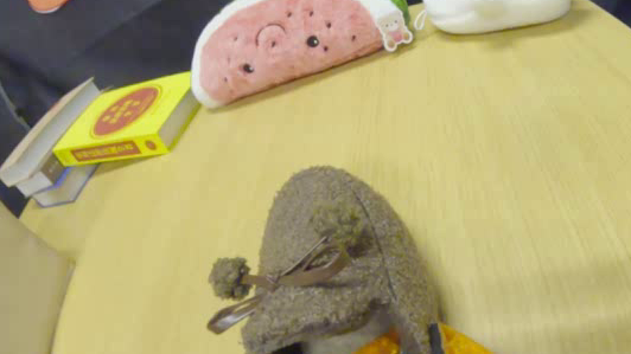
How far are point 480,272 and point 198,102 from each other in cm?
51.3

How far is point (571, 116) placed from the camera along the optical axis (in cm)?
24.1

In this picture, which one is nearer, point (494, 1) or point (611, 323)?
point (611, 323)

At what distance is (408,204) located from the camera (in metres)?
0.256

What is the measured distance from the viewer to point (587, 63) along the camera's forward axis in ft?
0.906

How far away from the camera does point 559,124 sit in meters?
0.242

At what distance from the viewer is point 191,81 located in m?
0.525

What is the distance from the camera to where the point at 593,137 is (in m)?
0.216

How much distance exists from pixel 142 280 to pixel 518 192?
339mm

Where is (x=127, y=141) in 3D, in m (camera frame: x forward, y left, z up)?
(0.510, 0.284, 0.052)

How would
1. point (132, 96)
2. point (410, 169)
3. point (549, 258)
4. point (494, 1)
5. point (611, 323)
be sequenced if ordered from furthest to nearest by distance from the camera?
point (132, 96), point (494, 1), point (410, 169), point (549, 258), point (611, 323)

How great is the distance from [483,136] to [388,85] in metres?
0.153

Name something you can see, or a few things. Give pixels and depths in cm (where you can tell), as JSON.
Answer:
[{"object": "pale flat panel", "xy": [0, 307]}, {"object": "brown fuzzy shoe", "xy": [332, 271]}, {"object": "yellow box", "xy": [128, 118], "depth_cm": 53.9}]

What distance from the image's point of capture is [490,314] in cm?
17.1

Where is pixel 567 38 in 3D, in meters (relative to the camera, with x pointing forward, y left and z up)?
(0.321, -0.262, 0.176)

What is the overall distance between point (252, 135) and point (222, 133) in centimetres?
6.1

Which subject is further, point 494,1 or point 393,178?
point 494,1

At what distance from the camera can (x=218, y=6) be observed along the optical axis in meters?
0.715
